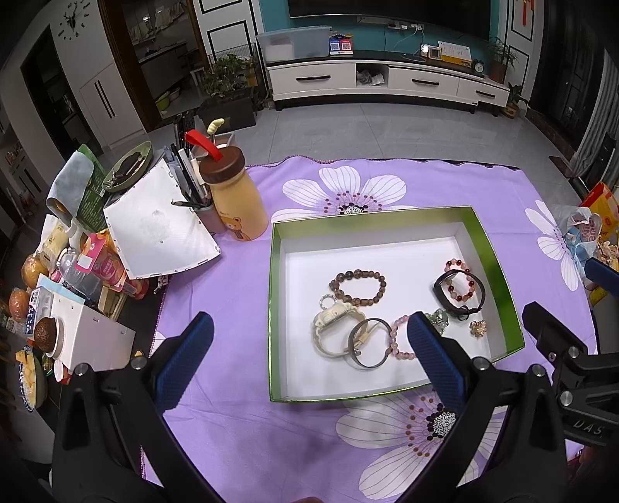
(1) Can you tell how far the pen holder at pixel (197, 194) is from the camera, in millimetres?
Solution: approx. 353 mm
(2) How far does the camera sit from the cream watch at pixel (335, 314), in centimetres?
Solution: approx. 24.9 cm
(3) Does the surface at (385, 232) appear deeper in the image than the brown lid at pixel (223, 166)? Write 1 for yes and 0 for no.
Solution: 1
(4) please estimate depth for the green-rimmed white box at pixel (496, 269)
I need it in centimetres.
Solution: approx. 22.6 cm
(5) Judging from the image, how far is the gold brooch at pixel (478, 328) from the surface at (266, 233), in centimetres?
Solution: approx. 34.2 cm
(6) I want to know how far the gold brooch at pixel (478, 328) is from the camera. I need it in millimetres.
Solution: approx. 238 mm
